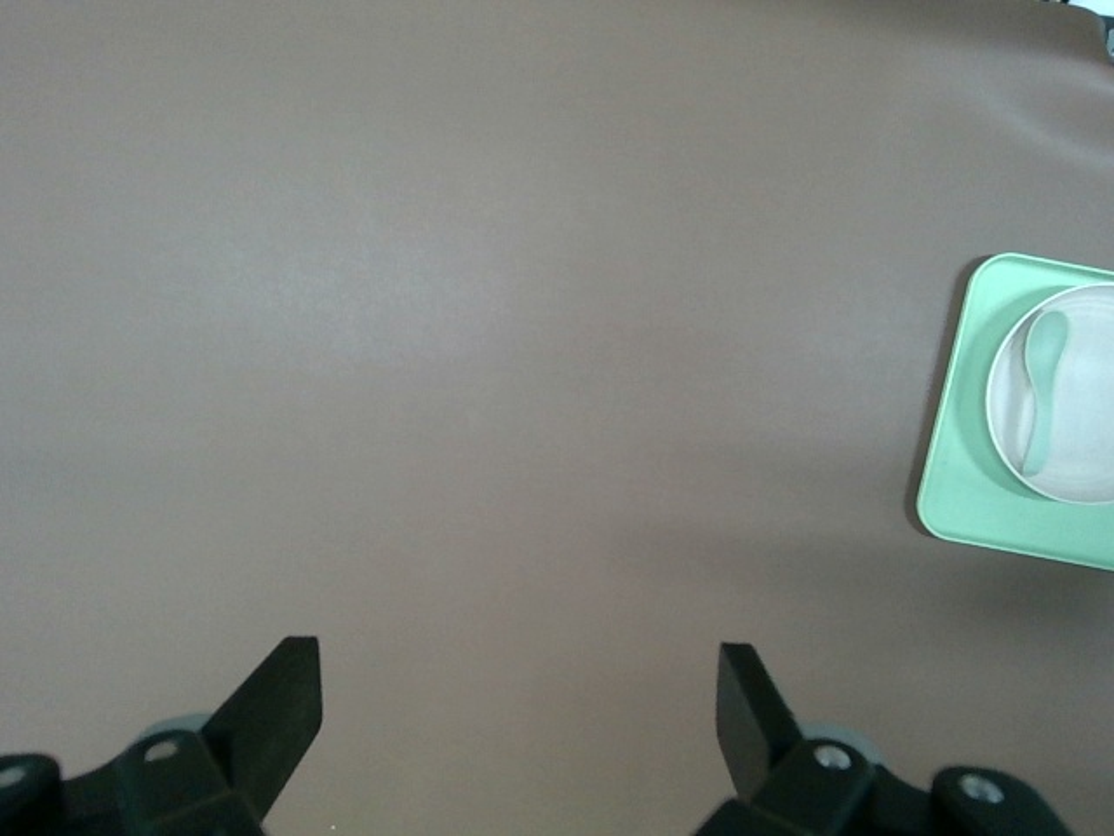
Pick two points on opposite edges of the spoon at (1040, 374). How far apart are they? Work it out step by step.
Real size ≈ 14.9 cm
Edges: (1024, 474), (1051, 311)
Size in the image = sqrt((1051 - 1024)^2 + (474 - 311)^2) = 165 px
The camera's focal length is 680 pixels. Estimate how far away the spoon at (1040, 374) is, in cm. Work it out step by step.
Distance from the camera = focal length * real size / size in the image = 680 * 14.9 / 165 = 61.4 cm
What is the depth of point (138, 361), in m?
0.63
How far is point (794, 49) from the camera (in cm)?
59.7
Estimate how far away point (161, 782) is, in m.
0.10
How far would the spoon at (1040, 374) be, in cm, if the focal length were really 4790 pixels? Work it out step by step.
Distance from the camera = focal length * real size / size in the image = 4790 * 14.9 / 165 = 432.6 cm
